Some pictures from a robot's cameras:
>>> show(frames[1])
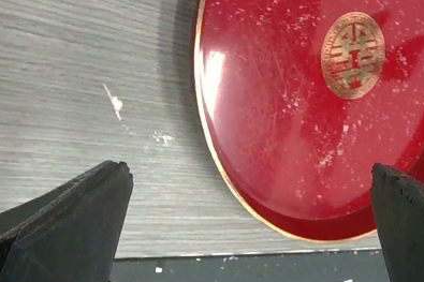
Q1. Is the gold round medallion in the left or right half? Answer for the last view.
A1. right

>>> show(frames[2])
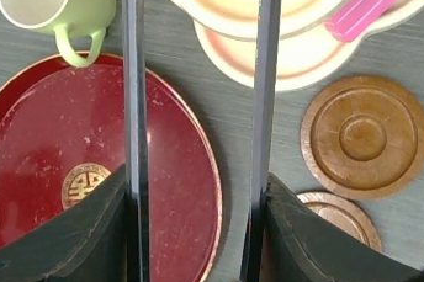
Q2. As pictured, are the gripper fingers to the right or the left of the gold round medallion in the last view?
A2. right

